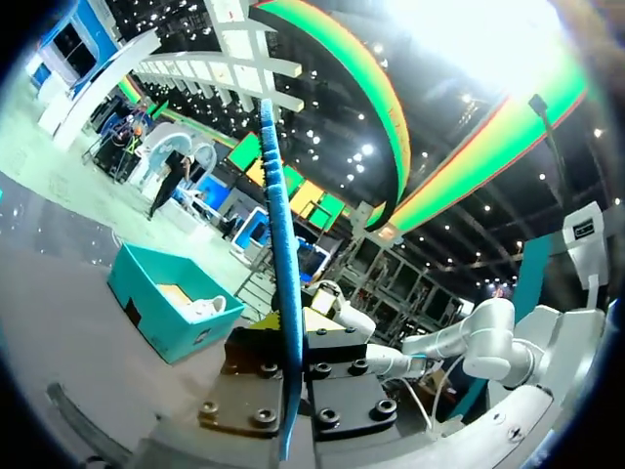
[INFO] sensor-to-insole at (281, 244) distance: 0.06 meters
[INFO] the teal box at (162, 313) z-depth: 0.35 meters
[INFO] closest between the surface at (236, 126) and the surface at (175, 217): The surface at (175, 217)
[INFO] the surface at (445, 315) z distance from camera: 2.03 meters
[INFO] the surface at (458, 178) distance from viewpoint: 3.35 meters
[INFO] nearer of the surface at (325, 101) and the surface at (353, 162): The surface at (325, 101)
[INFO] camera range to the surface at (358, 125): 4.65 meters
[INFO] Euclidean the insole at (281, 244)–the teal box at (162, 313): 0.45 meters
